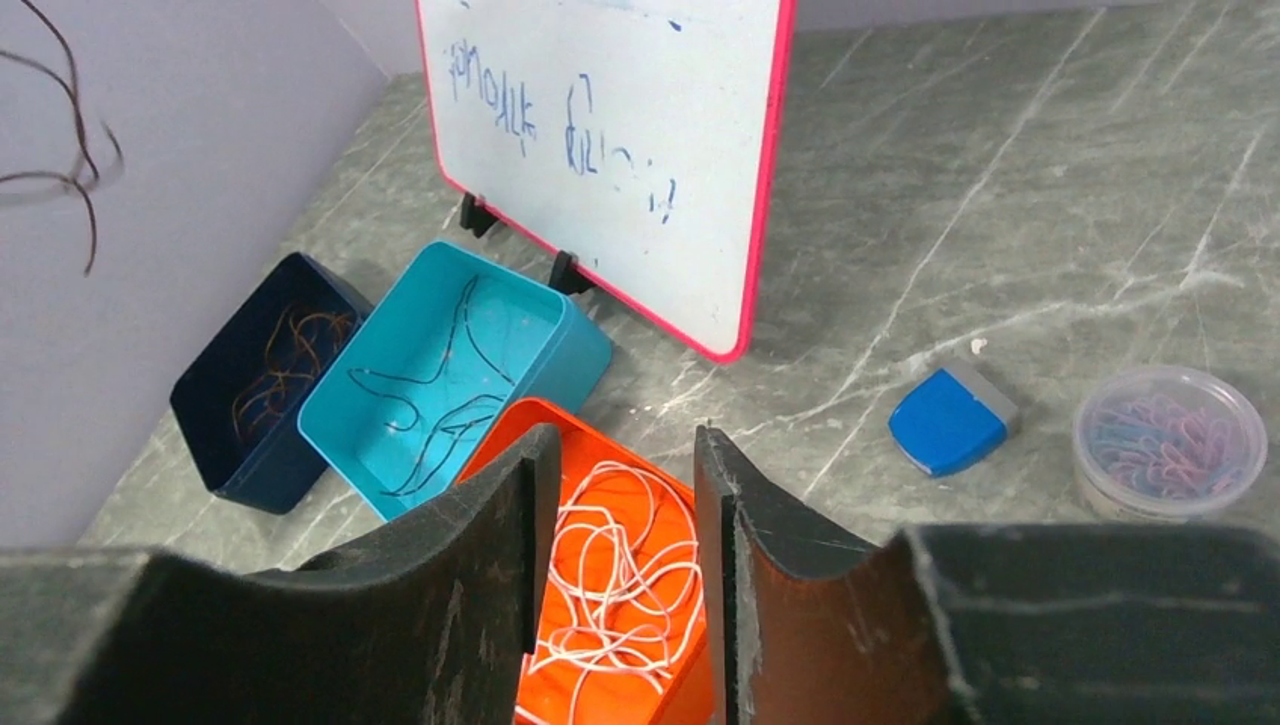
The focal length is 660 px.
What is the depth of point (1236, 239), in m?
0.319
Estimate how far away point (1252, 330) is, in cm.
29.8
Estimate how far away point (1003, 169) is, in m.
0.393
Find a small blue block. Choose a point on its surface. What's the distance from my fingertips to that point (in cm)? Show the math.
Where the fingertips would meet: pixel (626, 441), depth ≈ 14.9 cm
Small blue block: pixel (953, 422), depth ≈ 31.8 cm
Forward = object depth - fingertip depth = 31.8 - 14.9 = 16.9 cm
Right of the fingertips ≈ 15.3 cm
Down from the fingertips ≈ 1.2 cm
Straight-line distance = √(forward² + right² + down²) = √(16.9² + 15.3² + 1.2²) = 22.8 cm
